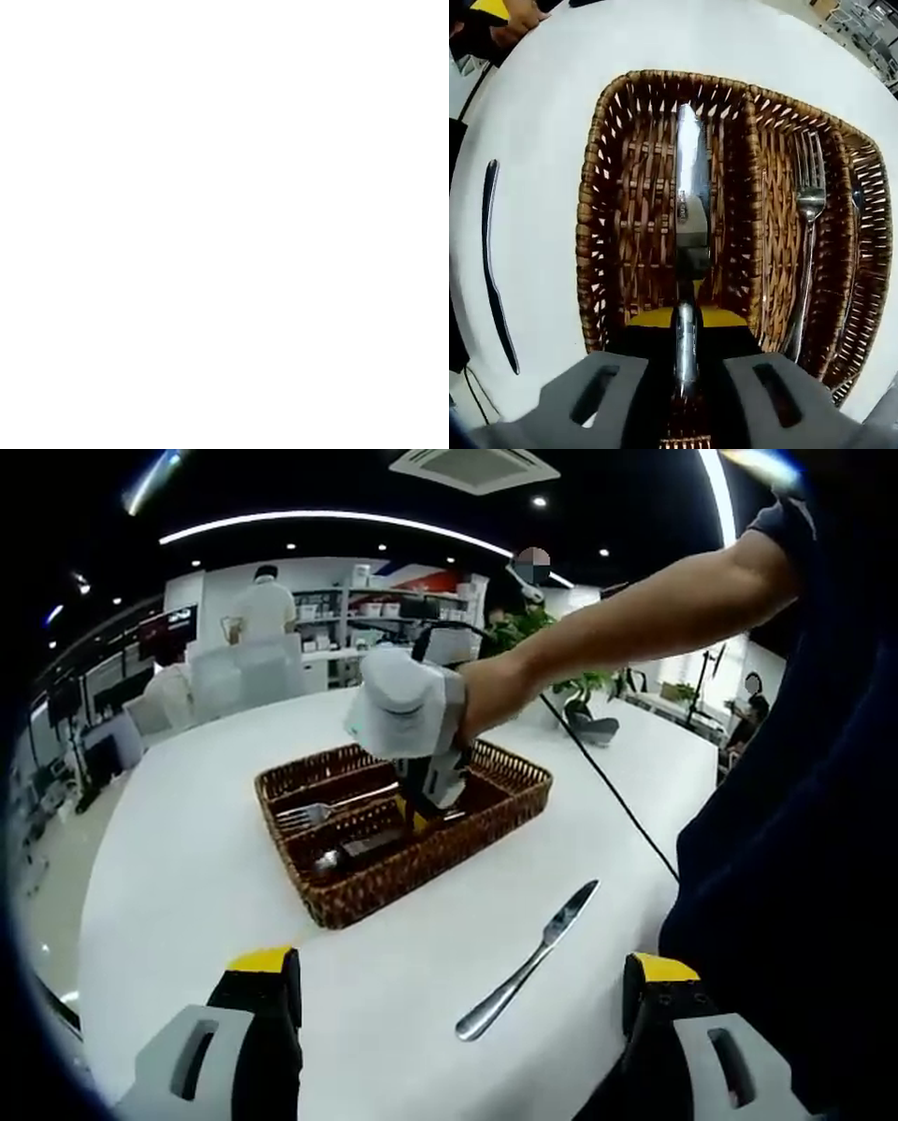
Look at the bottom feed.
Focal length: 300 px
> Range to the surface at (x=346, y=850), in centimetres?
28 cm.
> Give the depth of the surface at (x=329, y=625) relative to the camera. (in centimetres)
332 cm.
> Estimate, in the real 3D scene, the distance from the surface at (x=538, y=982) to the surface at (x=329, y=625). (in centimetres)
463 cm.
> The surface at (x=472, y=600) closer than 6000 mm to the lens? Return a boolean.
True
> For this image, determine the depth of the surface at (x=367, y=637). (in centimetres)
278 cm.
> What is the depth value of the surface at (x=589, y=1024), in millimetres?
173 mm.
